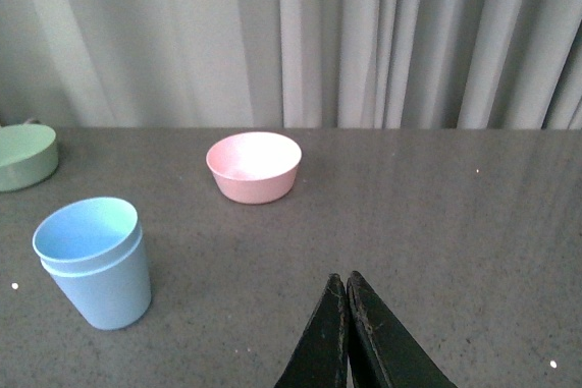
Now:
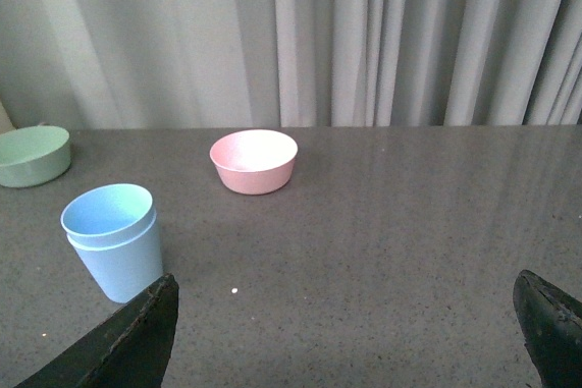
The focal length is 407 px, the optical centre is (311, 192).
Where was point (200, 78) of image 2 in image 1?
[198, 75]
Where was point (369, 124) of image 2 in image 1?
[378, 126]
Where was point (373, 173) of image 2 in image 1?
[382, 181]
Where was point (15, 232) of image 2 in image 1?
out of view
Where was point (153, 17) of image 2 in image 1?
[148, 9]
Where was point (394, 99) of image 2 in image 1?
[406, 100]
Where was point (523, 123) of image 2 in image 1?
[543, 127]
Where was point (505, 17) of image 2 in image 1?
[527, 14]
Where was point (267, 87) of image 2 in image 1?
[270, 85]
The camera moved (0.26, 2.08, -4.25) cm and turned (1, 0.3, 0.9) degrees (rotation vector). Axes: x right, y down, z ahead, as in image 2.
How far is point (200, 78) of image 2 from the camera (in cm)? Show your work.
Match in image 1: (198, 75)
Lens distortion: small
Corrected for the turn = (198, 75) rotated by (-1, -0.3, -0.9) degrees = (194, 84)
Shift in x = 194 − 200 = -6 px, too small to triangulate
Depth ≈ 68.2 cm
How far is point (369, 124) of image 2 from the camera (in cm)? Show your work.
Match in image 1: (378, 126)
Lens distortion: small
Corrected for the turn = (378, 126) rotated by (-1, -0.3, -0.9) degrees = (375, 132)
Shift in y = 132 − 124 = 8 px, too small to triangulate
Depth ≈ 72.9 cm
